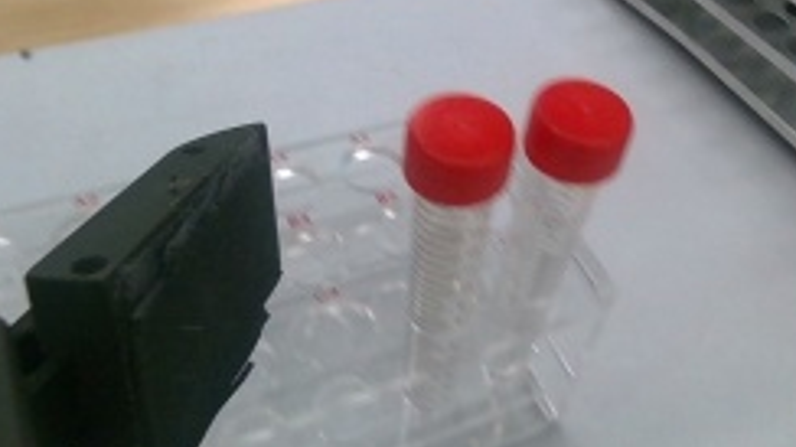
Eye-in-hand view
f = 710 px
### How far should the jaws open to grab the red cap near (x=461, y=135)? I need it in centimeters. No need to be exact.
2 centimeters

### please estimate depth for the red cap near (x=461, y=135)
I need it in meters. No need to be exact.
0.13 meters

